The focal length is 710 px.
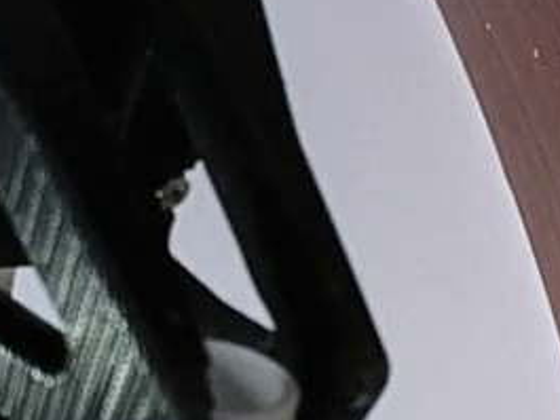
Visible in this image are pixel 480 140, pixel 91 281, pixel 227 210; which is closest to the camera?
pixel 91 281

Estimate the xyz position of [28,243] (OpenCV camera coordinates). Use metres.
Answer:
(-0.024, 0.003, 0.064)

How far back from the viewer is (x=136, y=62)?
0.347 feet

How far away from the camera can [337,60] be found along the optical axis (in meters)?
0.72

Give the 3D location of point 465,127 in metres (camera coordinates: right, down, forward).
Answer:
(0.183, -0.083, 0.686)

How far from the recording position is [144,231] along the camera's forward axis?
0.06 m

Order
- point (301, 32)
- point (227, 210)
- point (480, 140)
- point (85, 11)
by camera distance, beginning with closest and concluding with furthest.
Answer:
point (227, 210), point (85, 11), point (480, 140), point (301, 32)

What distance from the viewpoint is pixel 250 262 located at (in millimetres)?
82

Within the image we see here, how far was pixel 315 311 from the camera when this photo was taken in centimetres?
7.6

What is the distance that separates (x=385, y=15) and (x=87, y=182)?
703mm

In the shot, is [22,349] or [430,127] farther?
[430,127]

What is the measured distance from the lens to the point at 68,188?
61 millimetres

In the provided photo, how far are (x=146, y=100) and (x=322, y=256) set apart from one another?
0.05 m

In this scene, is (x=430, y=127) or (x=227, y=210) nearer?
(x=227, y=210)

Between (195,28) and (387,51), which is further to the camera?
(387,51)

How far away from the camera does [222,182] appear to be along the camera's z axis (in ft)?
0.29

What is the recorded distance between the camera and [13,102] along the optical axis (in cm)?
6.4

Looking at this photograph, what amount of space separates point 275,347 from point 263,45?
42 millimetres

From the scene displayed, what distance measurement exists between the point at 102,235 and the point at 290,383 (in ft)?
0.08

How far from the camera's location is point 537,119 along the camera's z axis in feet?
1.70

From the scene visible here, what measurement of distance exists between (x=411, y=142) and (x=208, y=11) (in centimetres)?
60.8

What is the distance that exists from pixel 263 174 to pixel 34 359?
3.3 cm

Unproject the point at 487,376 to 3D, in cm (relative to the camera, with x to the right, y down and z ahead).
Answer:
(19.3, 15.1, 62.7)
